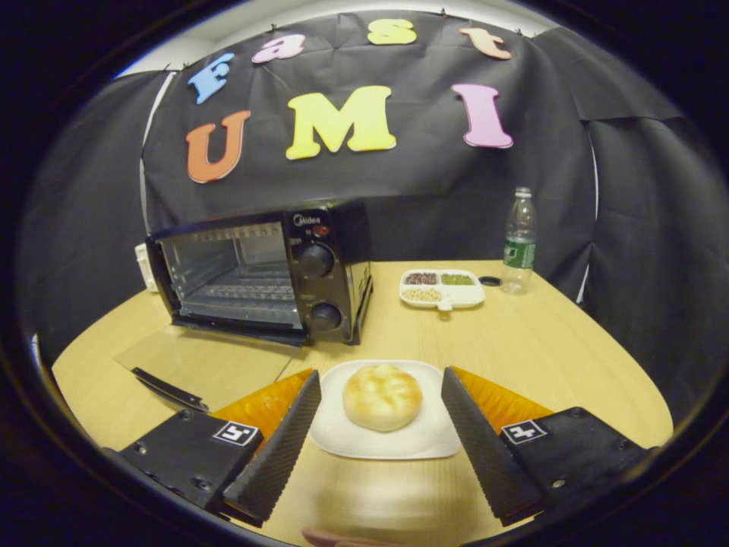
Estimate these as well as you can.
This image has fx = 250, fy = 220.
Input: What distance is there between the white plate located at (353, 437) and the spot at (380, 121) in inches? Roughly is fine.
Output: 32 inches.
Input: Please tell me the depth of the black electric oven located at (262, 270) as seen from the camera. (Unit: inches) Roughly is fine.
Output: 19 inches.
Input: Relative to the camera, is the round bun located at (382, 396) farther off than the divided snack dish located at (440, 288)? (yes/no)
Output: No.
Input: Which is closer to the camera if you compare the white plate located at (353, 437) and the spot at (186, 363)?
Output: The white plate located at (353, 437).
